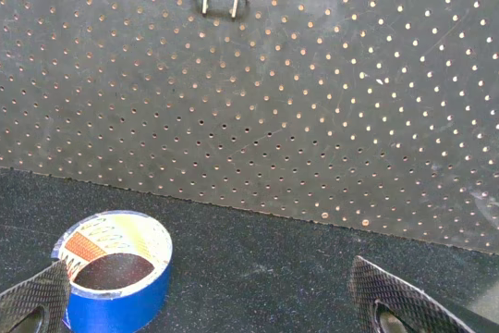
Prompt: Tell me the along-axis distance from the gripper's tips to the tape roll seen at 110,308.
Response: Roughly 5.8 centimeters.

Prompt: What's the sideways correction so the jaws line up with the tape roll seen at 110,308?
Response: It's 6.7 centimeters left.

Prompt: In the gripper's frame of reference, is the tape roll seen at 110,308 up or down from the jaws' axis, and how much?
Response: It's 10.2 centimeters down in the gripper's frame.

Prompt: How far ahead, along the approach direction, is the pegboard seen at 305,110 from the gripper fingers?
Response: The pegboard seen at 305,110 is 23.7 centimeters ahead.

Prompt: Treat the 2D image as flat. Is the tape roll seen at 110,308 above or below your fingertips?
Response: In the 2D image, the tape roll seen at 110,308 is below the fingertips.

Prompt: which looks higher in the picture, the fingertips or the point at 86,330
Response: The fingertips are higher in the picture.

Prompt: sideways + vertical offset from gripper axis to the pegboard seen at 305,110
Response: It's 9.5 centimeters right and 2.2 centimeters down.

